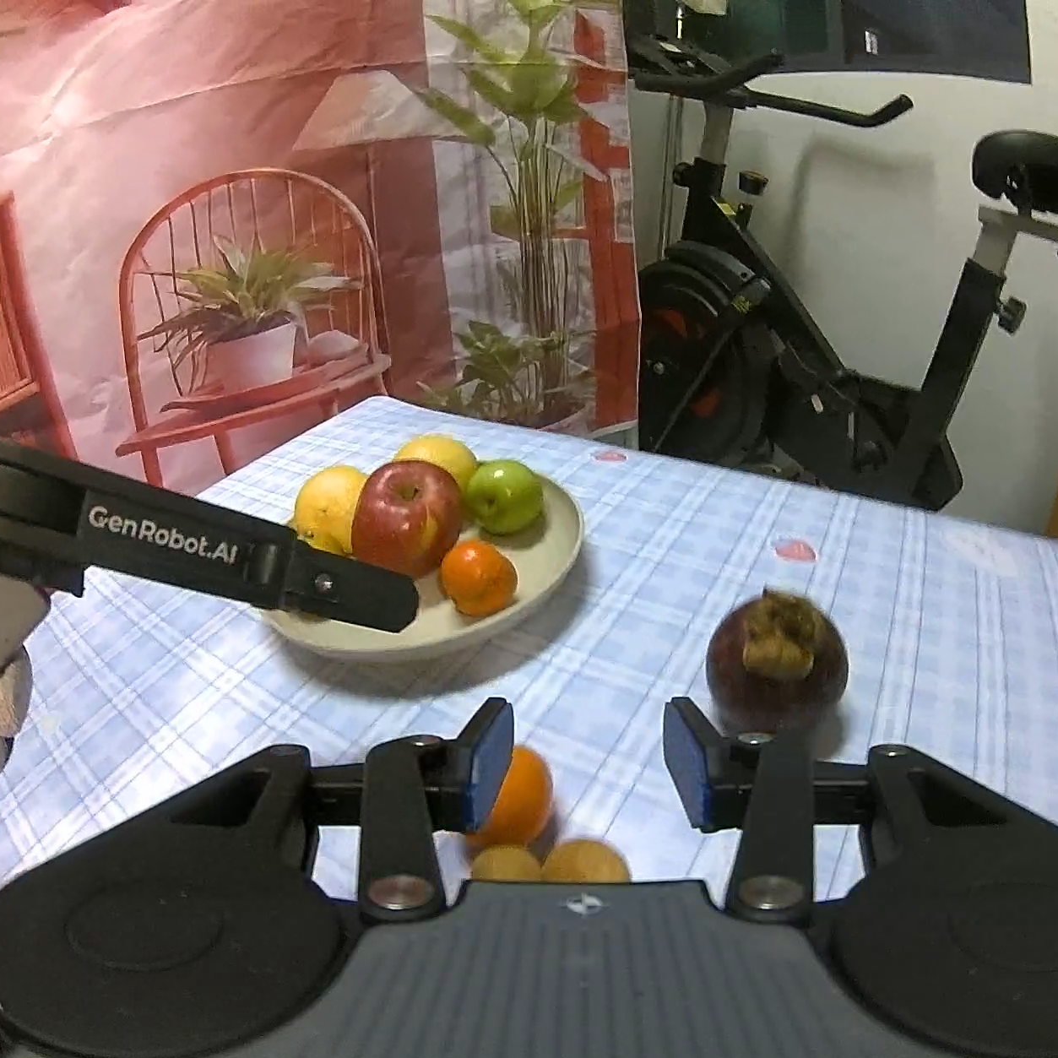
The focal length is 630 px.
How far should the jaws open to grab the green apple at <501, 493>? 4.6 centimetres
Along the viewing direction, how far away is the green apple at <501, 493>? 36.2 centimetres
Camera distance of the beige plate? 36.8 centimetres
Estimate the camera's range to the exercise bike. 113.0 centimetres
Find the depth of the red apple at <407, 520>. 31.4 centimetres
